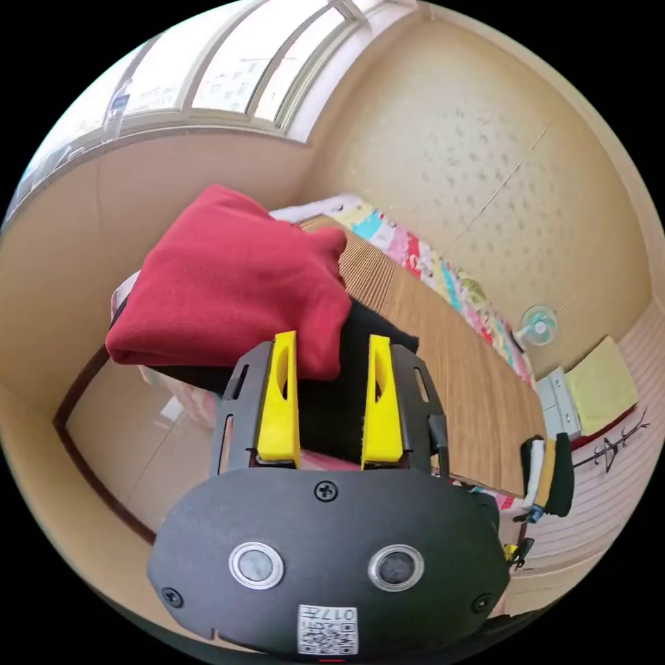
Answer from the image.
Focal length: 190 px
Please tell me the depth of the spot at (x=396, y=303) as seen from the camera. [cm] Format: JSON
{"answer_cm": 97}
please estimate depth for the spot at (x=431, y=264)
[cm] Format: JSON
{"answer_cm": 175}
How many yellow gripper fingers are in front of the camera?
There are two yellow fingers.
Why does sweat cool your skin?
Sweat absorbs heat from the skin as it evaporates.
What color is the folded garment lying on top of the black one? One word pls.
Red
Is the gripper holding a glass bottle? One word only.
No
